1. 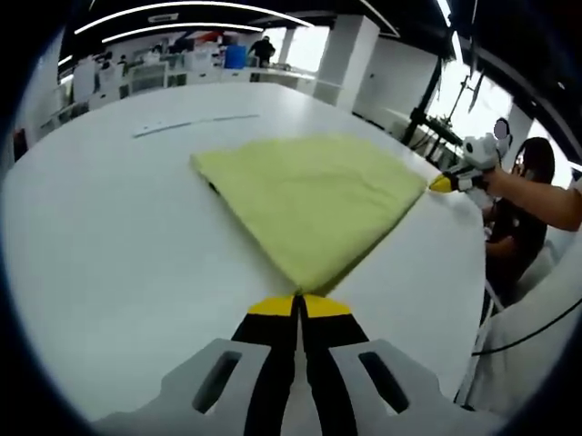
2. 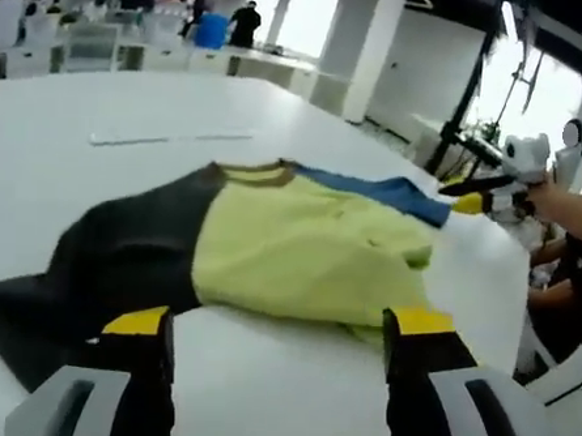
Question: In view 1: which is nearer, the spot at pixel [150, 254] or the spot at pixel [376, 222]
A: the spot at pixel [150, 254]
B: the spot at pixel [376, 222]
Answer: A

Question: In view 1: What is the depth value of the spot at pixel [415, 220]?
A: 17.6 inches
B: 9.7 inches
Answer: B

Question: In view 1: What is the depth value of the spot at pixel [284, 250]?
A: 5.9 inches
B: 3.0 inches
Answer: A

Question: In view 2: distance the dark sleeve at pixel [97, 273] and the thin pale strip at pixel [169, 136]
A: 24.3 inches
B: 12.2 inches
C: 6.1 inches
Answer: B

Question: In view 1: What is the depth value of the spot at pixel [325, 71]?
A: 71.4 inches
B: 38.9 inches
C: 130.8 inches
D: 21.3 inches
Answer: C

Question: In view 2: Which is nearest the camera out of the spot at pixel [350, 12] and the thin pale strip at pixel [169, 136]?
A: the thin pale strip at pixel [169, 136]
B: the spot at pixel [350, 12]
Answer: A

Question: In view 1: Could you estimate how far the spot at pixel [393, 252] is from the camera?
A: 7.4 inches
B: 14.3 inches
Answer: A

